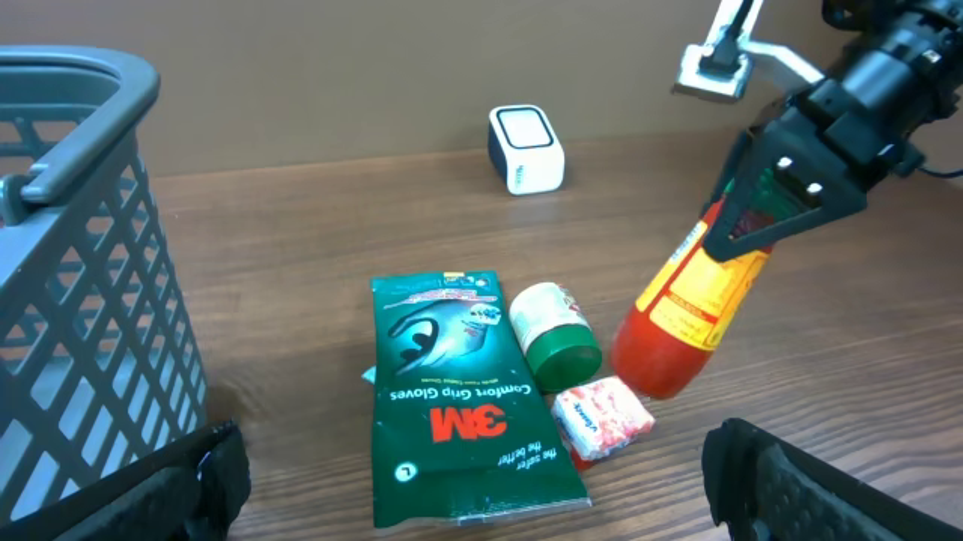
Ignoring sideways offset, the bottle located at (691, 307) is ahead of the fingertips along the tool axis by 19.5 cm.
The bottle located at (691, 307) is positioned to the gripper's right.
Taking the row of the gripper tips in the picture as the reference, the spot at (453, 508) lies below it.
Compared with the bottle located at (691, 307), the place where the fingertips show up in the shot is lower.
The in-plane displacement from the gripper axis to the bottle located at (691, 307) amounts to 13.1 cm to the right and 8.2 cm down.
